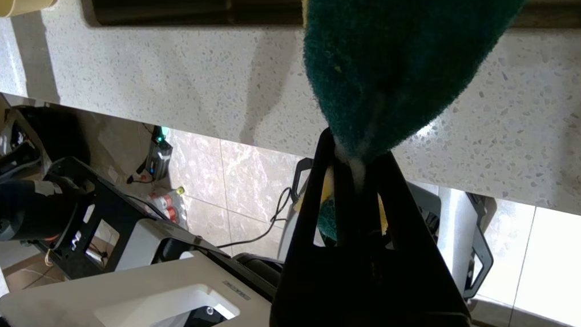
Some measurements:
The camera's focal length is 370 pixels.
farthest of the point at column 230, row 202 and the point at column 454, row 251: point at column 230, row 202
the point at column 105, row 228 distance from viewpoint (centimeters): 56.8
estimated depth of the point at column 145, row 130 (centimeters): 197.6
